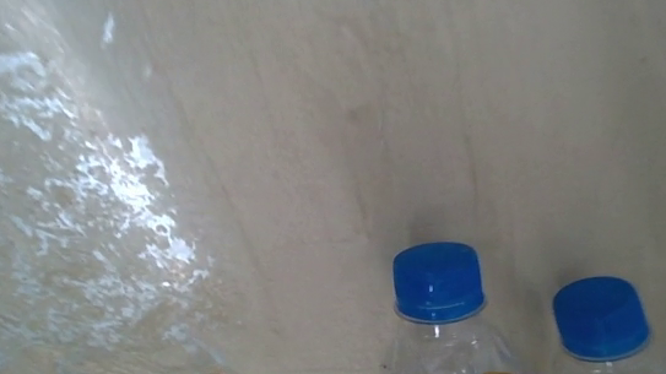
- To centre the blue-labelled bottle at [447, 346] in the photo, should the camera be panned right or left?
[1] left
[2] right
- [2]
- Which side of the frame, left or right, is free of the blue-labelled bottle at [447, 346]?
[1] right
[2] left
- [2]
